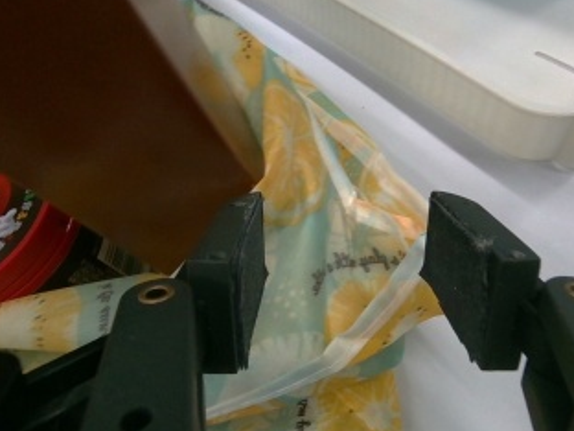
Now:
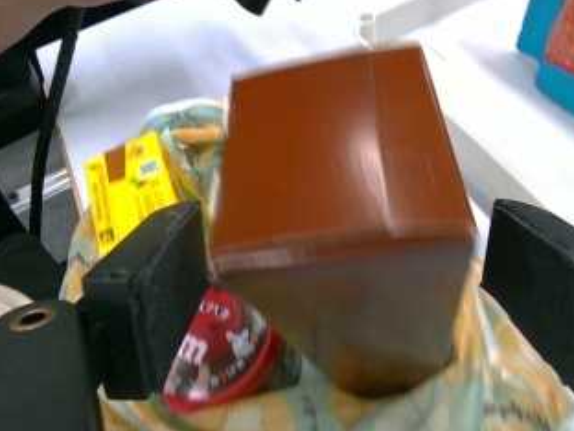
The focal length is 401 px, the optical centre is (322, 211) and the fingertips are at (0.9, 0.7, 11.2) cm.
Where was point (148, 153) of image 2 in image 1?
out of view
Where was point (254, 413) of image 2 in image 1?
[29, 309]
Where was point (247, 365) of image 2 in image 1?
[8, 247]
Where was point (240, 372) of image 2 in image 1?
out of view
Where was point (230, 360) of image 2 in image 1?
out of view
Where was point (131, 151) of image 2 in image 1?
out of view
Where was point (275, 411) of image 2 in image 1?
[57, 303]
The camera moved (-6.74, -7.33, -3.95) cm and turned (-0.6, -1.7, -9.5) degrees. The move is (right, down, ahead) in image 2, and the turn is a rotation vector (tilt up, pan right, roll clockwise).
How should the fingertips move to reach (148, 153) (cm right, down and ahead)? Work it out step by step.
In image 1: out of view, so can't triangulate
Estimated depth ~ 20.3 cm
Right of the camera = (x - centre x) * depth / focal length = (148 - 322) * 20.3 / 401 = -8.8 cm
Down from the camera = (y - centre y) * depth / focal length = (153 - 211) * 20.3 / 401 = -2.9 cm
From the fingertips = (right, down, depth) - fingertips = (-8.8, -2.9, 20.3) - (0.9, 0.7, 11.2) = (-9.7, -3.6, 9.1) cm
Between the fingers? no
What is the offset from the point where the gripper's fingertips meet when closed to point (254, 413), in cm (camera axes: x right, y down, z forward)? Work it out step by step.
In image 1: (29, 309)
Lens distortion: small
Corrected for the turn = (29, 309) rotated by (0.6, 1.7, 9.5) degrees = (36, 255)
Shift in x = 36 - 254 = -218 px
Pixels from centre = 36 - 322 = -286 px
Depth = (focal length * move right - pixels from centre * move ahead) / shift = (401 * (-6.74) - (-286) * (-3.95)) / (-218) = (-2702.74 - 1129.7) / (-218) = -3832.44 / (-218) = 17.6 cm
Right of the camera = (x - centre x) * depth / focal length = (254 - 322) * 17.6 / 401 = -3.0 cm
Down from the camera = (y - centre y) * depth / focal length = (413 - 211) * 17.6 / 401 = 8.9 cm
From the fingertips = (right, down, depth) - fingertips = (-3.0, 8.9, 17.6) - (0.9, 0.7, 11.2) = (-3.9, 8.2, 6.4) cm
Between the fingers? no
